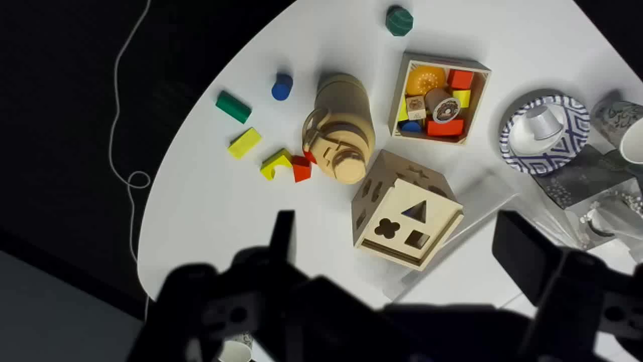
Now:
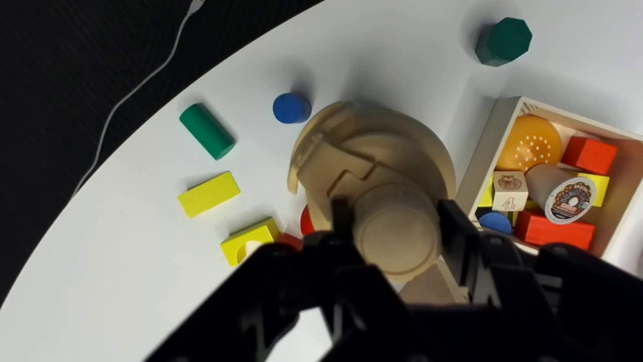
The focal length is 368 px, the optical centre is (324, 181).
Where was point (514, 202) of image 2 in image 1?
[419, 114]
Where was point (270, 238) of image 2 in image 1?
[287, 161]
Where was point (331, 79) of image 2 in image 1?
[300, 59]
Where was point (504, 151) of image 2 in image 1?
[407, 88]
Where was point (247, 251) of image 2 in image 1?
[275, 170]
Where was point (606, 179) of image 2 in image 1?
[468, 91]
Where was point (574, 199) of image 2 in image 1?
[448, 109]
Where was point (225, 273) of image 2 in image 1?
[265, 184]
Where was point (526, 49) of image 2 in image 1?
[411, 27]
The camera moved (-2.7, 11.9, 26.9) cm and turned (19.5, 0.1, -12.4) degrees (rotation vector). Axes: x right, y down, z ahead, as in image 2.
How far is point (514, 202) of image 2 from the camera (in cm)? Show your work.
Match in image 1: (419, 114)
Lens distortion: small
Without the rotation = (419, 114) rotated by (-19.5, -0.1, 12.4) degrees = (417, 262)
Parallax in x = 417 - 514 = -97 px
Pixels from centre = 417 - 324 = 93 px
Depth = (focal length * move right - pixels from centre * move ahead) / parallax = (368 * (-2.7) - 93 * 26.9) / (-97) = (-993.6 - 2501.7) / (-97) = -3495.3 / (-97) = 36.0 cm
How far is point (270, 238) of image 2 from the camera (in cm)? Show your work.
Match in image 1: (287, 161)
Lens distortion: small
Without the rotation = (287, 161) rotated by (-19.5, -0.1, 12.4) degrees = (276, 280)
Parallax in y = 280 - 238 = 42 px
Pixels from centre = 280 - 181 = 99 px
Depth = (focal length * move down - pixels from centre * move ahead) / parallax = (368 * 11.9 - 99 * 26.9) / 42 = (4379.2 - 2663.1) / 42 = 1716.1 / 42 = 40.9 cm
